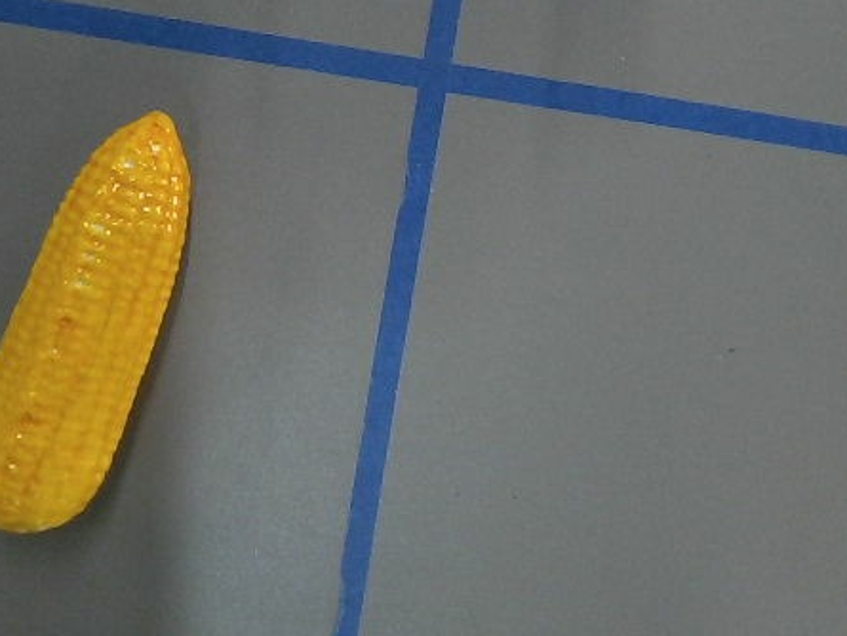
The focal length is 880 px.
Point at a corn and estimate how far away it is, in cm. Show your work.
Location: (78, 330)
Endpoints: (3, 529), (168, 117)
Size in the image = sqrt((168 - 3)**2 + (529 - 117)**2) = 444 px
Real size ~ 13.5 cm
Distance = focal length * real size / size in the image = 880 * 13.5 / 444 = 26.8 cm
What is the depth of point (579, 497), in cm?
32.3
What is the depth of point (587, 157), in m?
0.310
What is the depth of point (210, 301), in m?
0.307
